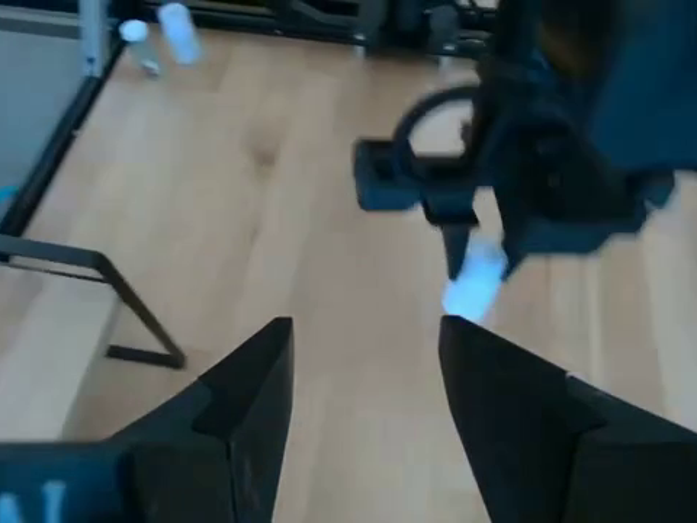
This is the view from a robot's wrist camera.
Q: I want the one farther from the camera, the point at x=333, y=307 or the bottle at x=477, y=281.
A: the point at x=333, y=307
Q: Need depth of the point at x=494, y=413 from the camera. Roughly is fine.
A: 85 mm
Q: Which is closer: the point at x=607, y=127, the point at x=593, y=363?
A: the point at x=607, y=127
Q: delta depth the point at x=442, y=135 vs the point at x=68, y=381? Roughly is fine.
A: 274 mm
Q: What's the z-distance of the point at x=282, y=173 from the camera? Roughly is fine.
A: 501 mm
